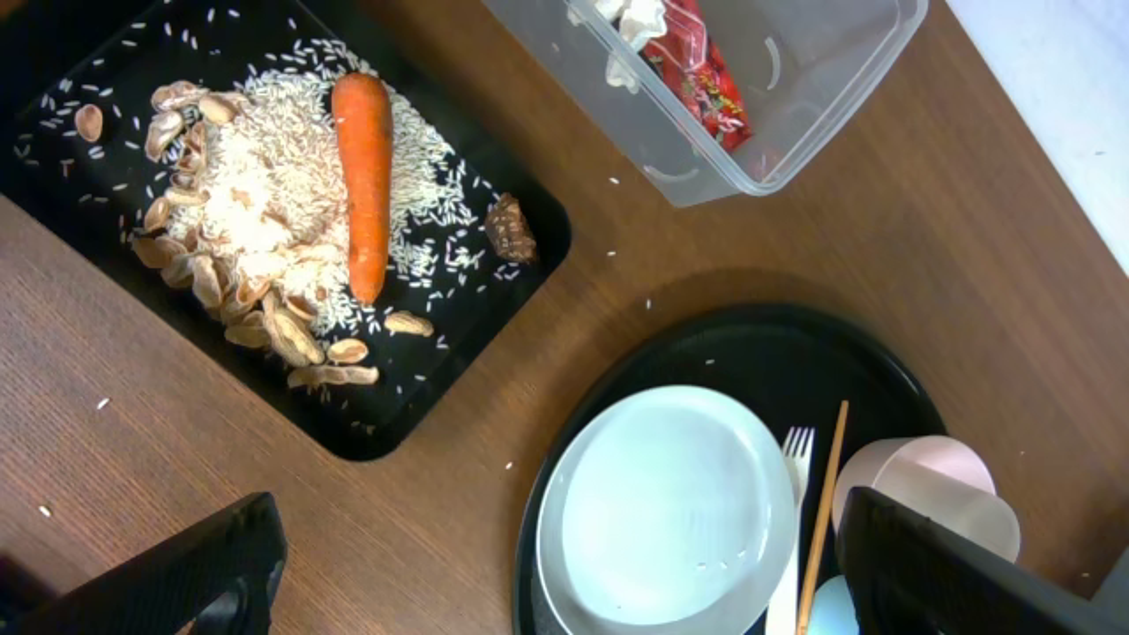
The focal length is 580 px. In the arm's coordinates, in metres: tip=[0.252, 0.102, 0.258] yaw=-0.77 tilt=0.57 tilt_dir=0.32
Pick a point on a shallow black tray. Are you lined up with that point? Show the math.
Shallow black tray: at (778, 355)
Where the gripper would land: (442, 391)
Gap right in the picture ≈ 0.242 m
Gap up in the picture ≈ 0.023 m
Picture right, in the arm's axes = (cos(yaw), sin(yaw)) = (cos(-0.77), sin(-0.77)) = (0.718, -0.696)
Picture up, in the arm's axes = (-sin(yaw), cos(yaw)) = (0.696, 0.718)
Move = gap right × picture right + gap up × picture up = 0.242 × (0.718, -0.696) + 0.023 × (0.696, 0.718) = (0.190, -0.152) m
Target = tip + move = (0.252, 0.102) + (0.190, -0.152) = (0.442, -0.050) m
Length of the move = √(0.190² + (-0.152)²) = 0.243 m
Lined up (within 0.02 m)? 0.243 ≥ 0.02, so no
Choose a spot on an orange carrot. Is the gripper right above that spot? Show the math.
Orange carrot: at (362, 108)
Where the gripper would land: (442, 391)
Gap right in the picture ≈ -0.048 m
Gap up in the picture ≈ 0.158 m
Picture right, in the arm's axes = (cos(yaw), sin(yaw)) = (cos(-0.77), sin(-0.77)) = (0.718, -0.696)
Picture up, in the arm's axes = (-sin(yaw), cos(yaw)) = (0.696, 0.718)
Move = gap right × picture right + gap up × picture up = -0.048 × (0.718, -0.696) + 0.158 × (0.696, 0.718) = (0.076, 0.147) m
Target = tip + move = (0.252, 0.102) + (0.076, 0.147) = (0.328, 0.249) m
Length of the move = √(0.076² + 0.147²) = 0.165 m
Lined up (within 0.02 m)? 0.165 ≥ 0.02, so no
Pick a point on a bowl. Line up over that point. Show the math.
Bowl: at (667, 508)
Where the gripper would land: (442, 391)
Gap right in the picture ≈ 0.154 m
Gap up in the picture ≈ -0.082 m
Picture right, in the arm's axes = (cos(yaw), sin(yaw)) = (cos(-0.77), sin(-0.77)) = (0.718, -0.696)
Picture up, in the arm's axes = (-sin(yaw), cos(yaw)) = (0.696, 0.718)
Move = gap right × picture right + gap up × picture up = 0.154 × (0.718, -0.696) + (-0.082) × (0.696, 0.718) = (0.053, -0.166) m
Target = tip + move = (0.252, 0.102) + (0.053, -0.166) = (0.305, -0.064) m
Length of the move = √(0.053² + (-0.166)²) = 0.174 m
Lined up to begin with (within 0.02 m)? 0.174 ≥ 0.02, so no
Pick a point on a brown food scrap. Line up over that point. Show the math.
Brown food scrap: at (507, 228)
Where the gripper would land: (442, 391)
Gap right in the picture ≈ 0.035 m
Gap up in the picture ≈ 0.098 m
Picture right, in the arm's axes = (cos(yaw), sin(yaw)) = (cos(-0.77), sin(-0.77)) = (0.718, -0.696)
Picture up, in the arm's axes = (-sin(yaw), cos(yaw)) = (0.696, 0.718)
Move = gap right × picture right + gap up × picture up = 0.035 × (0.718, -0.696) + 0.098 × (0.696, 0.718) = (0.093, 0.046) m
Target = tip + move = (0.252, 0.102) + (0.093, 0.046) = (0.345, 0.148) m
Length of the move = √(0.093² + 0.046²) = 0.104 m
Lined up to begin with (within 0.02 m)? 0.104 ≥ 0.02, so no
